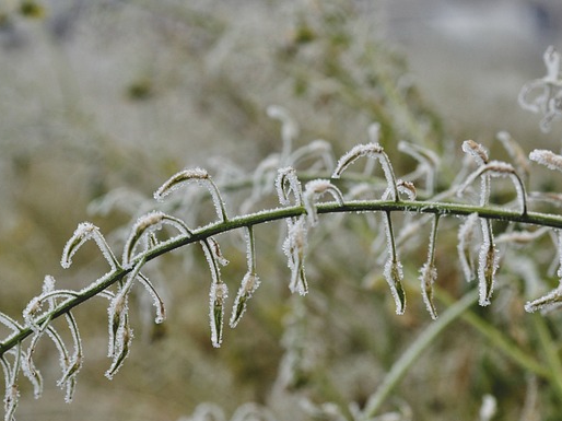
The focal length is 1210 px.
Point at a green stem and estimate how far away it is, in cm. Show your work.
Location: (416, 353)
Edges: (361, 420), (471, 291)
Span in the image = sqrt((471 - 361)**2 + (420 - 291)**2) = 170 px
Physical span ~ 5.0 cm
Depth = focal length * physical span / span in the image = 1210 * 5.0 / 170 = 35.6 cm
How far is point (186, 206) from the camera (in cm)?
33.6
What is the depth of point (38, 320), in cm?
20.6
